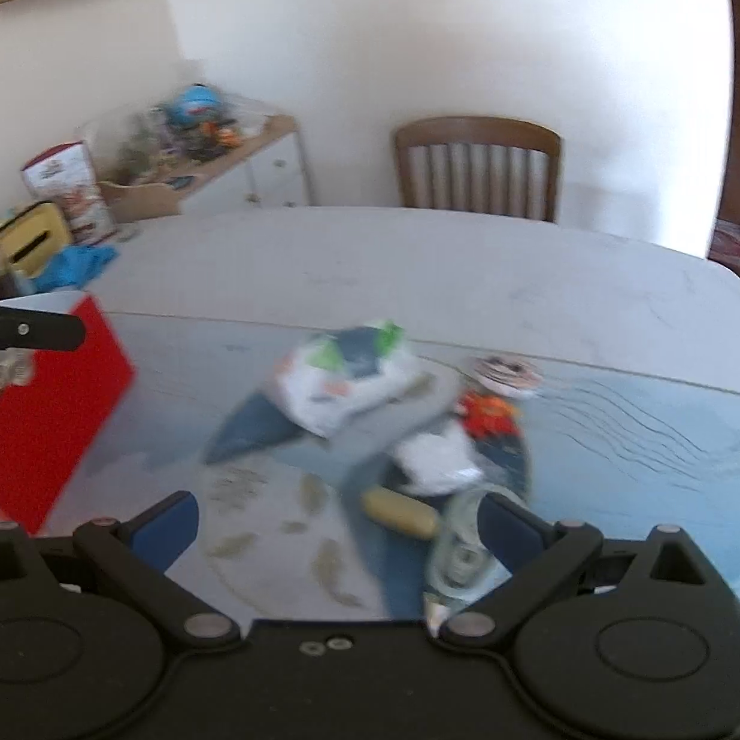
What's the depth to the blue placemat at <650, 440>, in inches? 11.1 inches
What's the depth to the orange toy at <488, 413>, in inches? 12.3 inches
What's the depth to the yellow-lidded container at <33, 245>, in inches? 26.4 inches
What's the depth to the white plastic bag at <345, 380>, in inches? 13.1 inches
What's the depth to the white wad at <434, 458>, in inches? 11.4 inches
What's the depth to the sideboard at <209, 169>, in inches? 37.0 inches
